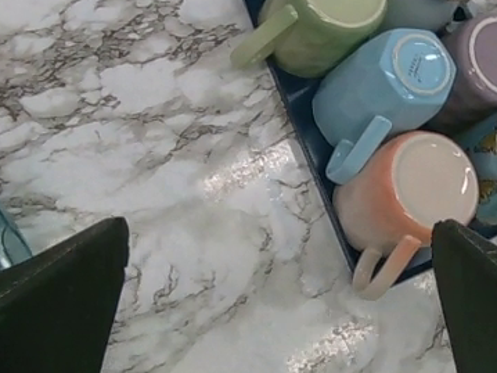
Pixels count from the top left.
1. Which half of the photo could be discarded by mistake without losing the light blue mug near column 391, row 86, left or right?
left
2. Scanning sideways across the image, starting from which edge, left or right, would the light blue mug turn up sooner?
right
